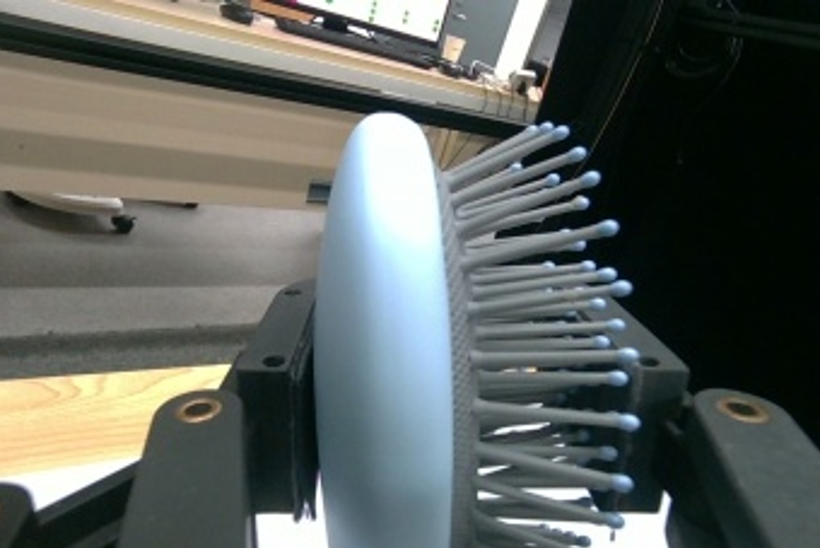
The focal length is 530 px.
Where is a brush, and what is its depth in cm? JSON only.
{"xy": [459, 488], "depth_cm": 7.5}
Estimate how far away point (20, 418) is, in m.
0.308
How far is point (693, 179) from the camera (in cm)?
125.8
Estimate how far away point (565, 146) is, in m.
1.296
